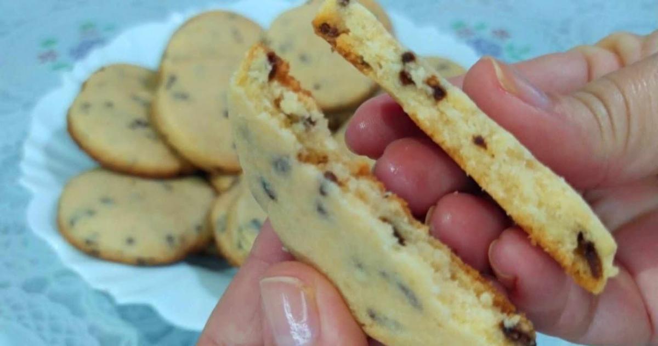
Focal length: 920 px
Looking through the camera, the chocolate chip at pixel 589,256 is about 18.9 centimeters away.
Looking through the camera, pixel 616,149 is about 21.1 centimeters away.
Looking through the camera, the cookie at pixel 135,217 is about 30.7 centimeters away.
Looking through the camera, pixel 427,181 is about 22.2 centimeters away.
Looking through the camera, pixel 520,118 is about 20.6 centimeters away.
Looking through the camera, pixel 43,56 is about 37.4 centimeters away.
